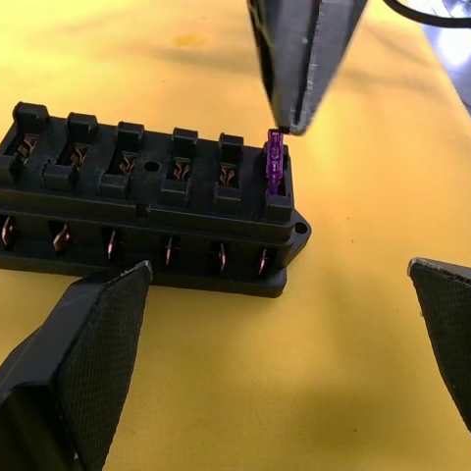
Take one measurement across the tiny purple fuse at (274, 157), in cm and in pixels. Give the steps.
True size ≈ 1.9 cm
Opposite edges: (274, 130), (274, 193)
Apparent size = 193 - 130 = 63 px
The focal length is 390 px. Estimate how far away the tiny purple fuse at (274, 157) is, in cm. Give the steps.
Distance from the camera = focal length × true size / apparent size = 390 × 1.9 / 63 = 11.8 cm
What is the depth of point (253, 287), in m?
0.120
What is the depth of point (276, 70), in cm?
8.6
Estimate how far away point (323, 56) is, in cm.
8.6
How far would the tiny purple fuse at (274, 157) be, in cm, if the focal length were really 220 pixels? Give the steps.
Distance from the camera = focal length × true size / apparent size = 220 × 1.9 / 63 = 6.6 cm
